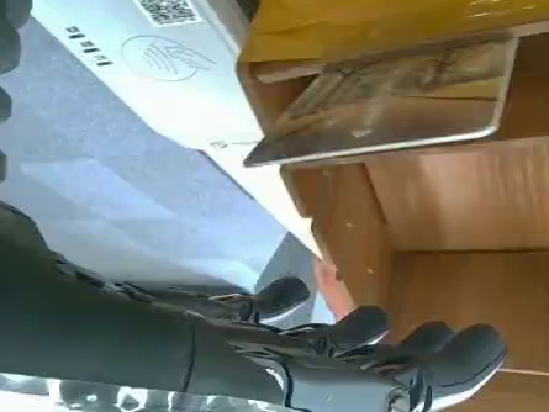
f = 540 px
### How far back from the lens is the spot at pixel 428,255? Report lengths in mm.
About 249 millimetres

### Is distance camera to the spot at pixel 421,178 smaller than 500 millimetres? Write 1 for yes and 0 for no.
1

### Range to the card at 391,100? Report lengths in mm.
About 116 millimetres

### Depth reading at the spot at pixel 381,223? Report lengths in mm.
About 248 millimetres

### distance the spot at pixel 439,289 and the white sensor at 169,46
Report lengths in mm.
About 157 millimetres

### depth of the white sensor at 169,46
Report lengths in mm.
About 228 millimetres

